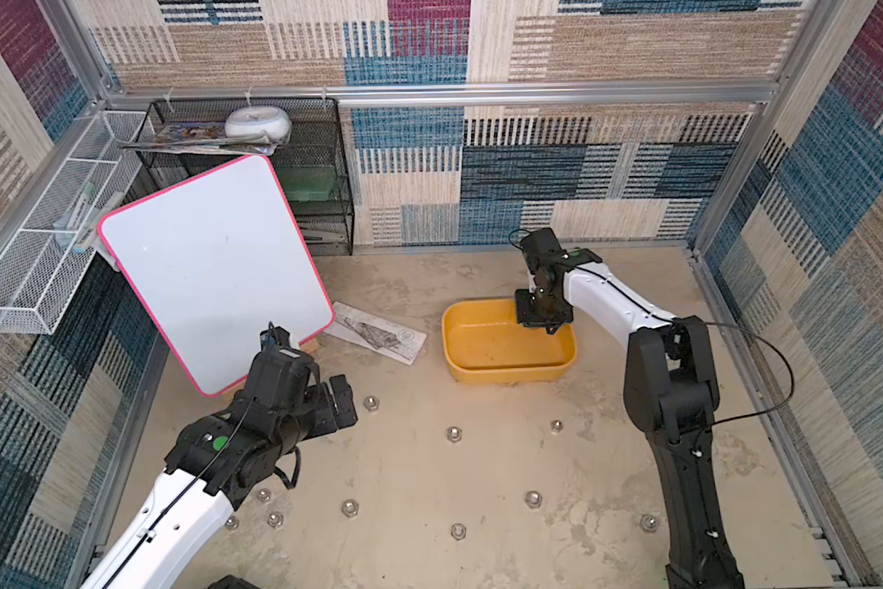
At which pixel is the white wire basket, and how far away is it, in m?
(31, 285), 0.716 m
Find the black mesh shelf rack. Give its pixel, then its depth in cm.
(301, 138), 104.4 cm
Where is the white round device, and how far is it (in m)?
(264, 123), 0.904 m
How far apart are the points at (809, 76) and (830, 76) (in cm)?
6.1
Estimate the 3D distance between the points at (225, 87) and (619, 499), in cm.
96.9
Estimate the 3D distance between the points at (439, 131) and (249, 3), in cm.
38.9
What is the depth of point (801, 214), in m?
0.940
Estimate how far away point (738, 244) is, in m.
1.130
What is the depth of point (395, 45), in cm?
90.5
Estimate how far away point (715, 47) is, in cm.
91.9
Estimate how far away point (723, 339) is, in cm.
108.1
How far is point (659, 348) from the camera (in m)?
0.621
